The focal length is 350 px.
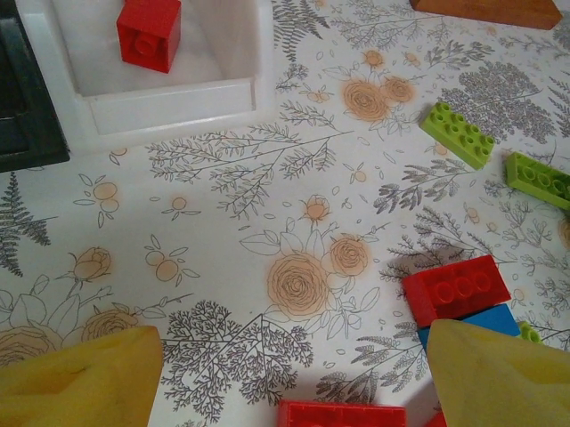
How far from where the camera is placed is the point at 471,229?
0.890ft

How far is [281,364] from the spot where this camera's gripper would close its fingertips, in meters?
0.112

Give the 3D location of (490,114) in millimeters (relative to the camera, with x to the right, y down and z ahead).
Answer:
(199, -98, 338)

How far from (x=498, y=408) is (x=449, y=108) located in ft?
0.953

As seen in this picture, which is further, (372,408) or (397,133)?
(397,133)

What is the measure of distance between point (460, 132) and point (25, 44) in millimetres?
303

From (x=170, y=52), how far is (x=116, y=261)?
0.486 feet

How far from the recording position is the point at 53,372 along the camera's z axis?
7.1 centimetres

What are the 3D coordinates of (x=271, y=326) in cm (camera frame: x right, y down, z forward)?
(-1.0, 6.5, 20.0)

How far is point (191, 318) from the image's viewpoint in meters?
0.190

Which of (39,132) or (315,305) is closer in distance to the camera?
(39,132)

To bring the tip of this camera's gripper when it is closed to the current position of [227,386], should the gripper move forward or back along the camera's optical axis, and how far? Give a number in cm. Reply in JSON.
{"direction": "forward", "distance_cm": 8.8}

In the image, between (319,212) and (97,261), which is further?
(319,212)

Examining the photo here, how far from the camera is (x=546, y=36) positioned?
1.421 feet

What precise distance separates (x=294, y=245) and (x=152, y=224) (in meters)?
0.088

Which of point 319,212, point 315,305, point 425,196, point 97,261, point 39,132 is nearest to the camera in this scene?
point 39,132

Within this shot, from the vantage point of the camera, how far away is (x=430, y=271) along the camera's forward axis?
21.7 centimetres

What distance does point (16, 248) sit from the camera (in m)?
0.180

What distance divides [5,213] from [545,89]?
502 millimetres

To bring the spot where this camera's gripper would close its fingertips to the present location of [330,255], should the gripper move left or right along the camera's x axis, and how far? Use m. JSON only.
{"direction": "right", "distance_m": 0.026}

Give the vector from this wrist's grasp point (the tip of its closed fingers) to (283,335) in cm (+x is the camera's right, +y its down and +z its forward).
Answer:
(-0.4, 3.6, 10.6)

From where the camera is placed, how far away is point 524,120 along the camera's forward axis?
34.9cm

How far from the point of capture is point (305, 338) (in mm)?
203

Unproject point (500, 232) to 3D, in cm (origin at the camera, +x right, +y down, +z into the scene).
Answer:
(17.1, 1.5, 27.8)

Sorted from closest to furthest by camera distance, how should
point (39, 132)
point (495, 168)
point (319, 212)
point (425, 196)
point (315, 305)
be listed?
point (39, 132) < point (315, 305) < point (319, 212) < point (425, 196) < point (495, 168)

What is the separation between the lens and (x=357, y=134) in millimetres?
278

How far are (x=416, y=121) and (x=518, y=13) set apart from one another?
250 mm
